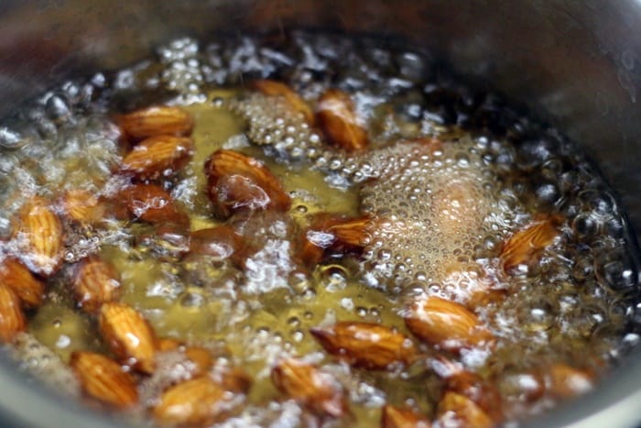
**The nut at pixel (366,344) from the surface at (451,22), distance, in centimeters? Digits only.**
9.9

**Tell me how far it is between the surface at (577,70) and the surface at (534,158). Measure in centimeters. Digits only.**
2.5

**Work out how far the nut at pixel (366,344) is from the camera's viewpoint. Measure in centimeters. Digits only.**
26.1

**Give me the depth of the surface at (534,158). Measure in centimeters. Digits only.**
30.9

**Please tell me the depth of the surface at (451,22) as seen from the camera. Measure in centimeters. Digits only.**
31.8

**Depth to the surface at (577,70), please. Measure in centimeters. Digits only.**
30.1

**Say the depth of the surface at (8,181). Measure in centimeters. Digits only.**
29.1

